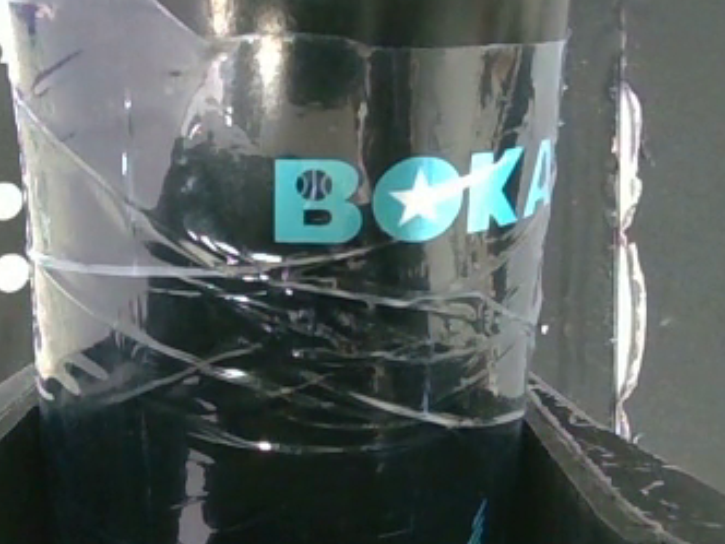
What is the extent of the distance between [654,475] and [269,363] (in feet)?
0.144

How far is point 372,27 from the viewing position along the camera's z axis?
0.072 metres

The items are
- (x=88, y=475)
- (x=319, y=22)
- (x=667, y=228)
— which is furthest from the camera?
(x=667, y=228)

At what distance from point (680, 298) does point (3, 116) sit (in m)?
0.252

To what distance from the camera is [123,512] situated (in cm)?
8.9

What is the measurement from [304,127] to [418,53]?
0.012 metres

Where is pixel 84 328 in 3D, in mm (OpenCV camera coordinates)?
(-28, 6, 86)

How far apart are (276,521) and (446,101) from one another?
0.044m

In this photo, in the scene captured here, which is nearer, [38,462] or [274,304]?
[274,304]

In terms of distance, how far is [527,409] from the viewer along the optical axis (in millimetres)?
114

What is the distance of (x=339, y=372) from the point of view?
81mm

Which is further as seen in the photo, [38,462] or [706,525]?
[38,462]

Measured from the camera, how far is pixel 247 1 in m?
0.070

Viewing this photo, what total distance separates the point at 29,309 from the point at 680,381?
0.231 meters

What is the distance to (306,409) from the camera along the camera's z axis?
0.266 feet

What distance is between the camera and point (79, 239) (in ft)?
0.271

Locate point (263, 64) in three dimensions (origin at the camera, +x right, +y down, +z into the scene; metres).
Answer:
(-0.008, -0.017, 0.071)

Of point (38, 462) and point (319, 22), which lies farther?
point (38, 462)

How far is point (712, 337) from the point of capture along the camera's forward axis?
0.324 meters

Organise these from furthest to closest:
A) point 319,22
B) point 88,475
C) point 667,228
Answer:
point 667,228
point 88,475
point 319,22

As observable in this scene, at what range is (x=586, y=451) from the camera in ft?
0.326

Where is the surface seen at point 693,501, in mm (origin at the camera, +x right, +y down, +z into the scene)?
(33, 23, 86)

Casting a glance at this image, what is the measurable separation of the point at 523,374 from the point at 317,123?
0.141ft
